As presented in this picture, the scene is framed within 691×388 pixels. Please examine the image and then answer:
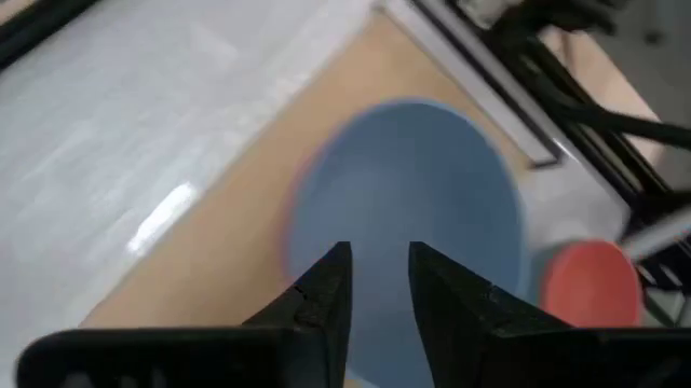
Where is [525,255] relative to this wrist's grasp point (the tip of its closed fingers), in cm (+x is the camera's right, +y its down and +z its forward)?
(10.3, 1.8, 11.3)

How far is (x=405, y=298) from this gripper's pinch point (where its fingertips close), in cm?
15.6

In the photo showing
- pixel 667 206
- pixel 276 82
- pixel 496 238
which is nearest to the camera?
pixel 496 238

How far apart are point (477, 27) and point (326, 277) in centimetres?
51.9

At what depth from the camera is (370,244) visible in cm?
25.1

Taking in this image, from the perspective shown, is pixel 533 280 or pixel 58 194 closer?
pixel 58 194

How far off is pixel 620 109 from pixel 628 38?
1.802 meters

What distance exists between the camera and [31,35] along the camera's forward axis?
1.079 feet

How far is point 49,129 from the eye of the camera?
329 mm

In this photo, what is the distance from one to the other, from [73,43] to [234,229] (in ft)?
0.939

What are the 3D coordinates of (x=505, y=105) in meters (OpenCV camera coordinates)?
(0.234, -0.138, 0.518)

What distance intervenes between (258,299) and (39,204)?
25.0cm

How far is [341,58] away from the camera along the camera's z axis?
0.275 metres

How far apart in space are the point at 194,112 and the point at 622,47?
2.300m

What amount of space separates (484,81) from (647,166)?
328 mm

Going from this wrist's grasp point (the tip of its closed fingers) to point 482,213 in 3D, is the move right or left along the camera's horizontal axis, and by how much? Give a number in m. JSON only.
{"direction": "right", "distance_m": 0.083}

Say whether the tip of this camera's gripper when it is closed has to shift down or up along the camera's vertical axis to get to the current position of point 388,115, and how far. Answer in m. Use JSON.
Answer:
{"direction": "up", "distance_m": 0.069}

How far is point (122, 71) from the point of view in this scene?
35.6 cm

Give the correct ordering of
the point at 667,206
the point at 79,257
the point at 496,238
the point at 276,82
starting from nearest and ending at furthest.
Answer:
the point at 496,238, the point at 79,257, the point at 276,82, the point at 667,206

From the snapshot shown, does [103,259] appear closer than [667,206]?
Yes

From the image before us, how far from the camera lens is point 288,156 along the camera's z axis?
0.823ft

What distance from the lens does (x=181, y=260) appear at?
22.0 centimetres

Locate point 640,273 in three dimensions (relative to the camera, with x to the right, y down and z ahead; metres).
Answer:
(0.574, 0.149, 0.679)

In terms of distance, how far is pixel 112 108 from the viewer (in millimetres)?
349

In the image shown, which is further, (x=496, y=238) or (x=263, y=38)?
(x=263, y=38)

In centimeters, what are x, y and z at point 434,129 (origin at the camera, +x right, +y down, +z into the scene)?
(5.5, -4.3, 22.2)

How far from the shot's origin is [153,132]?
1.179 ft
